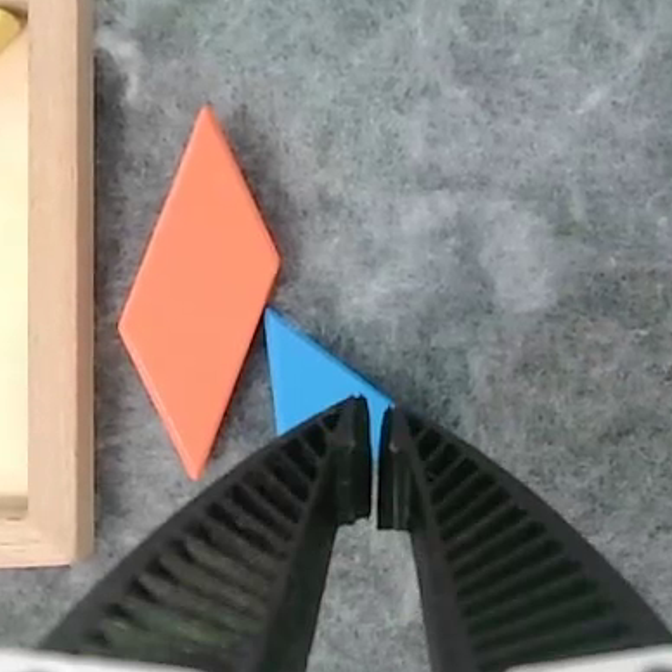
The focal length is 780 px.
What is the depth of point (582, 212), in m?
0.170
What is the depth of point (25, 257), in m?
0.158
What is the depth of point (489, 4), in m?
0.170
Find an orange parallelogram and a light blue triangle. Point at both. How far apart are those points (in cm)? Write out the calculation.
Orange parallelogram: at (198, 288), depth ≈ 15.8 cm
Light blue triangle: at (310, 380), depth ≈ 16.0 cm
Difference in the image plane ≈ 2.9 cm
Depth difference = 16.0 - 15.8 = 0.2 cm
Distance = √(difference in the image plane² + depth difference²) = √(2.9² + 0.2²) = 2.9 cm
